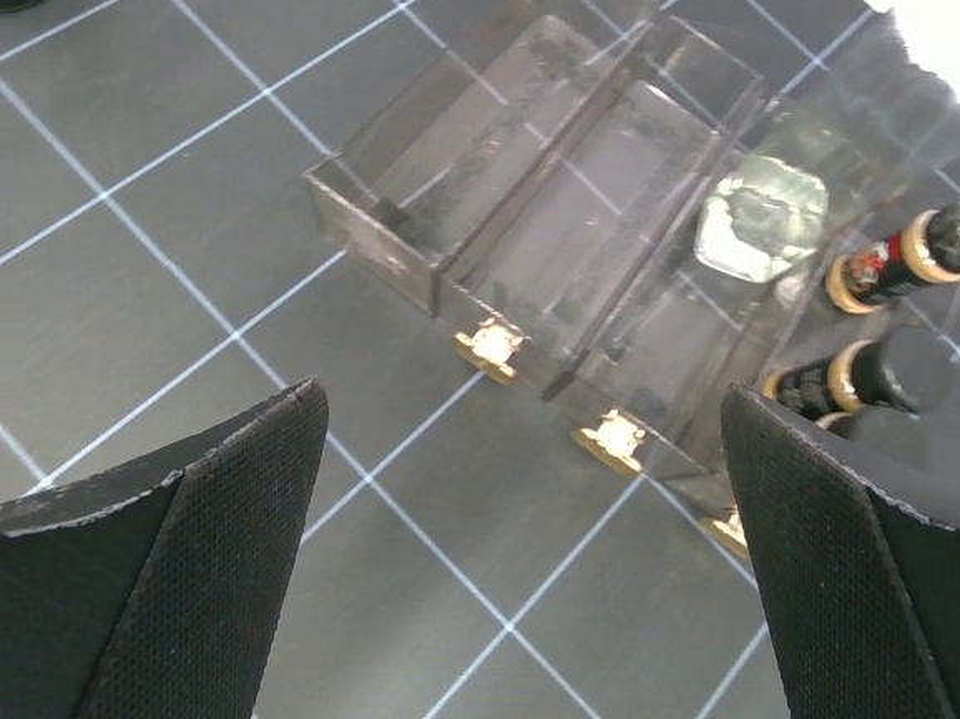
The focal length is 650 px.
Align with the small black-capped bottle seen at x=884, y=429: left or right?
Right
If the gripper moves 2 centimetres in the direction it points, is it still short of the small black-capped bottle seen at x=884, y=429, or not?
Yes
